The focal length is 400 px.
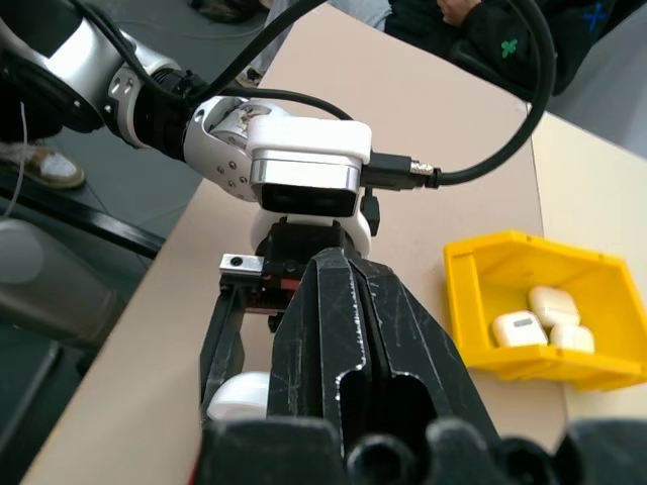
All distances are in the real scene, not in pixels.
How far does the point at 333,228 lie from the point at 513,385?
266 millimetres

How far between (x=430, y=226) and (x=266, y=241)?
0.263 m

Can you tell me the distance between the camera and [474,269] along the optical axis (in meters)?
0.350

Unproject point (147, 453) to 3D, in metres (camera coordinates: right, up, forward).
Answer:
(-0.107, -0.134, 0.247)

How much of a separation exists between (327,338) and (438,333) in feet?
0.062

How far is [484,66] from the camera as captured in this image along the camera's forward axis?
950 millimetres

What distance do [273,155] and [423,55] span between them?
1.829 ft

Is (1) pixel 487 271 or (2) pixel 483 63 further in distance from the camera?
(2) pixel 483 63

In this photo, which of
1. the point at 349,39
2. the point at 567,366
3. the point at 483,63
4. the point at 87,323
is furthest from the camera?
the point at 483,63

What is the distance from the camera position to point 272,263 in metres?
0.175

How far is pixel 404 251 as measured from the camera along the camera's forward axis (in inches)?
15.27

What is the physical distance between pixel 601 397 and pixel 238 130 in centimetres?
40.6

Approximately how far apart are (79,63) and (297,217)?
193 millimetres

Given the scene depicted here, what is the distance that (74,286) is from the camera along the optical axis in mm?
434

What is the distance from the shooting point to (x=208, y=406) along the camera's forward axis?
141 millimetres

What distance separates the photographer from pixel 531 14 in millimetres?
137

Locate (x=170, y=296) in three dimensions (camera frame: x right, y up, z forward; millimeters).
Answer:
(-110, -43, 297)

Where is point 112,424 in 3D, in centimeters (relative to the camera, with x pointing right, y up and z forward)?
(-13.0, -11.7, 24.9)

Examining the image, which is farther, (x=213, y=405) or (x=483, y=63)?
(x=483, y=63)

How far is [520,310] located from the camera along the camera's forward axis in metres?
0.395

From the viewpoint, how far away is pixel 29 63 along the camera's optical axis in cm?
24.6

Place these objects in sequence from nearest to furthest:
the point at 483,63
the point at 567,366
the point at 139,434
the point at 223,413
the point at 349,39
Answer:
the point at 223,413 → the point at 139,434 → the point at 567,366 → the point at 349,39 → the point at 483,63
